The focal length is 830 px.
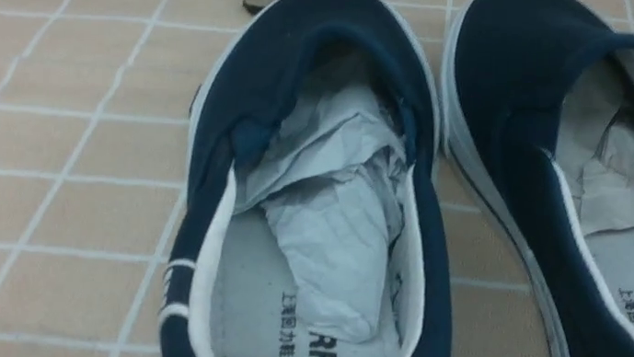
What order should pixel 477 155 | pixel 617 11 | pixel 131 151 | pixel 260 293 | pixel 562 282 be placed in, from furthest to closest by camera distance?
pixel 617 11
pixel 131 151
pixel 477 155
pixel 260 293
pixel 562 282

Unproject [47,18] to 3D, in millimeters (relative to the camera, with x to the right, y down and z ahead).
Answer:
(-130, -77, 431)

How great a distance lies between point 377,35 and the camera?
27.5 cm

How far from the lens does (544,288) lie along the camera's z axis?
25.2 cm

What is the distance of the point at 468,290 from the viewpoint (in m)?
0.285

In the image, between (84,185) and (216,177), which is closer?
(216,177)

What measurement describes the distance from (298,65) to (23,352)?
0.411 ft

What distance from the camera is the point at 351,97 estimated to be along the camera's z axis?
26.1 centimetres

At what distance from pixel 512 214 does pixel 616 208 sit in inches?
1.52

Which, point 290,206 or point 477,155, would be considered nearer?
point 290,206

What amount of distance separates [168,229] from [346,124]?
9.3cm

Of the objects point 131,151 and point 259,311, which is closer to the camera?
point 259,311

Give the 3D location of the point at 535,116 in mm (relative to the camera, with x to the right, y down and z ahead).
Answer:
(67, -19, 254)

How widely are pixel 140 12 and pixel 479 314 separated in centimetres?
24.8

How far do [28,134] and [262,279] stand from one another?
0.151 m

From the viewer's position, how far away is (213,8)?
0.437m

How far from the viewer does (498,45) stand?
0.292 metres

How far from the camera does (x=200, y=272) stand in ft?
0.673

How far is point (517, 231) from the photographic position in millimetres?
278

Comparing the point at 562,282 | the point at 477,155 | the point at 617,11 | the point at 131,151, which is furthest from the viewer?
the point at 617,11

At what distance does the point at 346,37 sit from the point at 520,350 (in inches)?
4.55

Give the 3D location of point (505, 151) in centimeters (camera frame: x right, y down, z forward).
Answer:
(6.1, -0.9, 26.8)

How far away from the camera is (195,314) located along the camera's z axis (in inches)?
7.55
